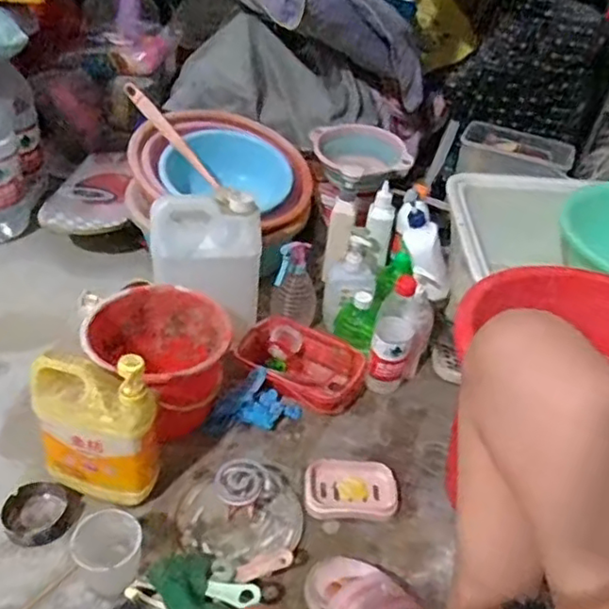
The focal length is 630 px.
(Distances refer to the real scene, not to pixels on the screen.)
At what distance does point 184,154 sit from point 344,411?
1.959 feet

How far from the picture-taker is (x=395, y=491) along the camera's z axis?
2.918ft

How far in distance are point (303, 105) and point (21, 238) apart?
2.206 feet

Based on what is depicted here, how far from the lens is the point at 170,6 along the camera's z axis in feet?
6.024

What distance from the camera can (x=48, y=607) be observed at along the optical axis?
0.737 m

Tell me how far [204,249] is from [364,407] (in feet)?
1.214

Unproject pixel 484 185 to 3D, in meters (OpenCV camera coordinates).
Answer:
(0.350, -0.233, 1.224)

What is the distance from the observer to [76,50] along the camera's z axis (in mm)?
1508

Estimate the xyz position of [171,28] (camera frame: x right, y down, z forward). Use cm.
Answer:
(-38.2, -78.9, 179.5)

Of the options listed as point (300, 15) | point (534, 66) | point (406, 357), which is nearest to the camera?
point (406, 357)

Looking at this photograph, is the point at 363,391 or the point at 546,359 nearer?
the point at 546,359

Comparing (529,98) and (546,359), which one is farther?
(529,98)

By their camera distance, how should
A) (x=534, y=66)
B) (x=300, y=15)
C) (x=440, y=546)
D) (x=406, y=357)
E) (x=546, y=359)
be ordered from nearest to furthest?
(x=546, y=359), (x=440, y=546), (x=406, y=357), (x=300, y=15), (x=534, y=66)

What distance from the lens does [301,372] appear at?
107.5 cm

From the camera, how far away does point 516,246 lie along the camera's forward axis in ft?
4.274

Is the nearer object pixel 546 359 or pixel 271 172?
pixel 546 359

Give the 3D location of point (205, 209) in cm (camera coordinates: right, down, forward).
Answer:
(-15.6, -14.9, 98.5)

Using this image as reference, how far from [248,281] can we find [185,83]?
70.4 cm

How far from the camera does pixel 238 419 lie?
3.222ft

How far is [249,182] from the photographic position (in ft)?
4.230

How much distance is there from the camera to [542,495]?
47.2 cm

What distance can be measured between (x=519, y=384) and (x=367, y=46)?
1.061 metres

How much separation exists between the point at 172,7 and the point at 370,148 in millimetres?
914
